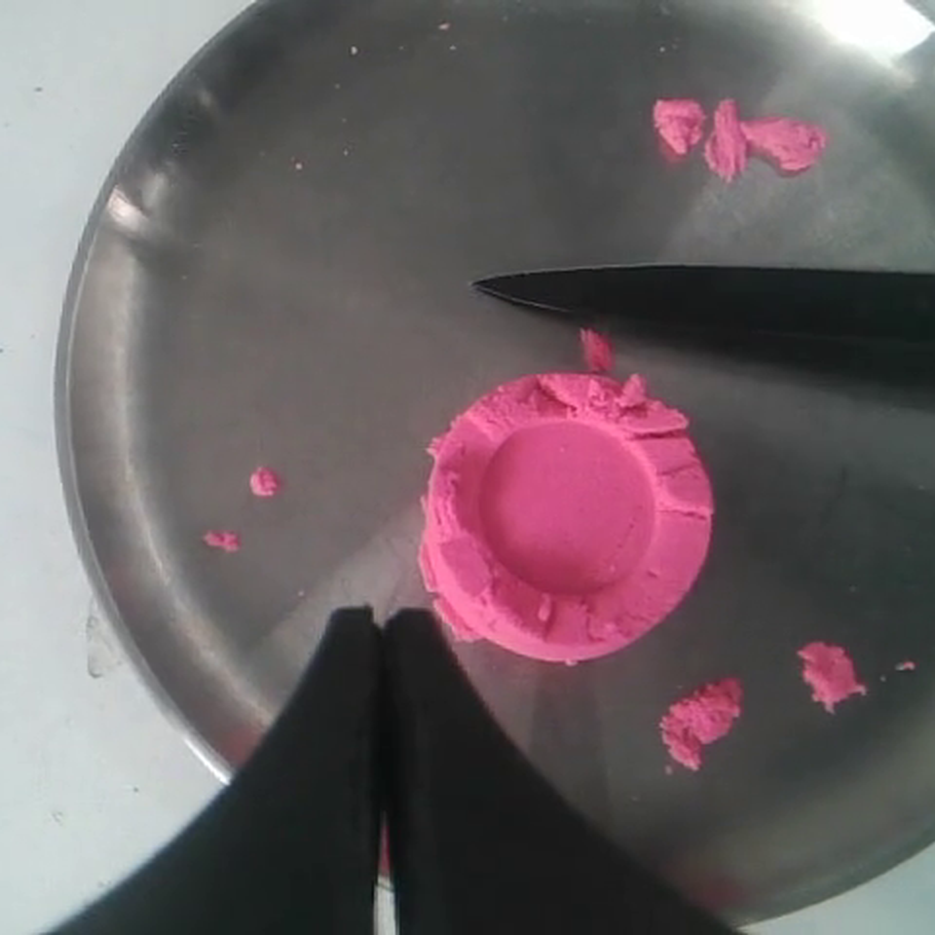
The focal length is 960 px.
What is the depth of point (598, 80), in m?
0.271
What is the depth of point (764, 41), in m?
0.267
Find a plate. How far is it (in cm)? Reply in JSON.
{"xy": [359, 156], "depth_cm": 27.0}
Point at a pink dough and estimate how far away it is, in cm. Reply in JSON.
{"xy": [565, 536], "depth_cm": 21.0}
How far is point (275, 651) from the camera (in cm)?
23.5
